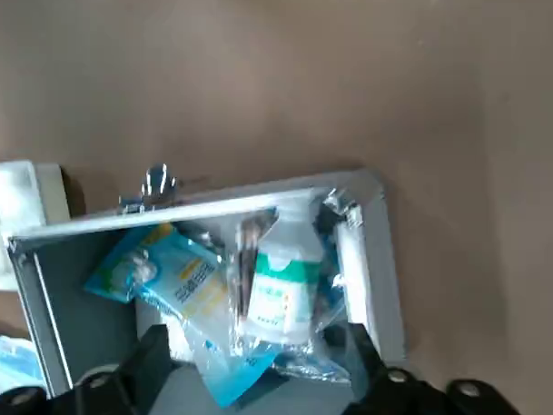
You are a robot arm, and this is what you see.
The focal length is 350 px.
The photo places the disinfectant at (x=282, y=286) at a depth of 222 mm.
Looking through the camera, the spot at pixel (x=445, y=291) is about 259 mm away.
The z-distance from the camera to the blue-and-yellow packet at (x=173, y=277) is 291 mm.
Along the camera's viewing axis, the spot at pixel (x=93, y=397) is 93 mm out.
